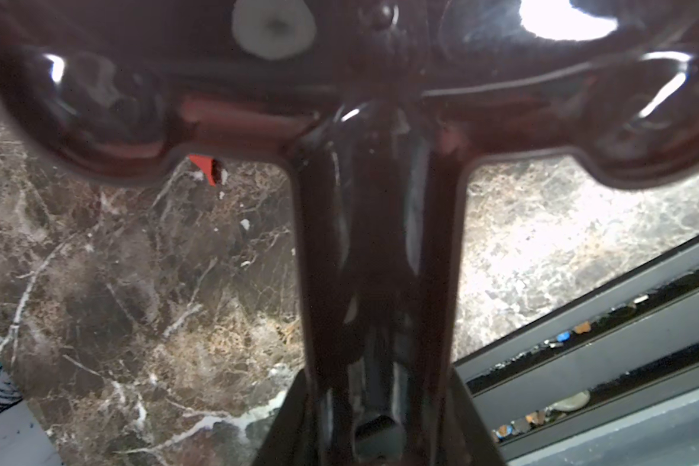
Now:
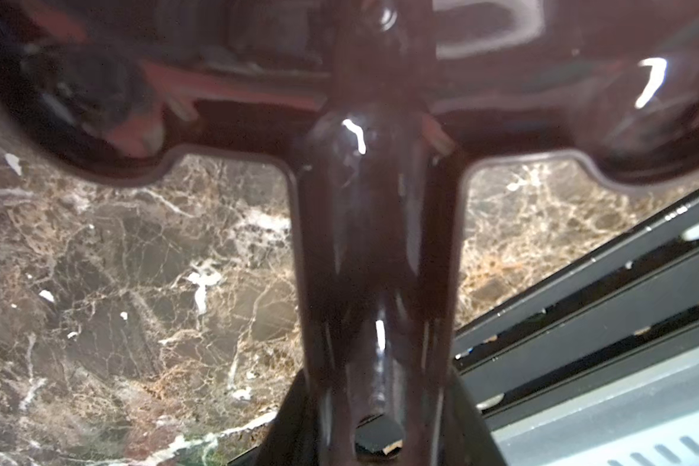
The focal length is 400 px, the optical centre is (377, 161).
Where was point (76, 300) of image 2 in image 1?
[265, 231]
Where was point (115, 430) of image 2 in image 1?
[230, 373]
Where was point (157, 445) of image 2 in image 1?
[258, 399]
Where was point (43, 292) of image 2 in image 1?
[244, 221]
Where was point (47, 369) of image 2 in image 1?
[207, 295]
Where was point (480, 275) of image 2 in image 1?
[586, 254]
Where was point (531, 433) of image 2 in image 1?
[613, 441]
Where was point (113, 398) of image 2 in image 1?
[246, 335]
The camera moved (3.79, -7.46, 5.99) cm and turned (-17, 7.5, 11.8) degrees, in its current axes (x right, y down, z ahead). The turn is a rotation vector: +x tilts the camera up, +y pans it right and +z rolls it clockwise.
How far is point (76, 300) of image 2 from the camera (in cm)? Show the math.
Match in image 1: (265, 231)
Lens distortion: small, but non-square pixels can throw off triangulation
Estimated depth: about 18.2 cm
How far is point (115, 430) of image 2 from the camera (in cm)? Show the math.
Match in image 1: (230, 373)
Lens distortion: small, but non-square pixels can throw off triangulation
Estimated depth: about 23.9 cm
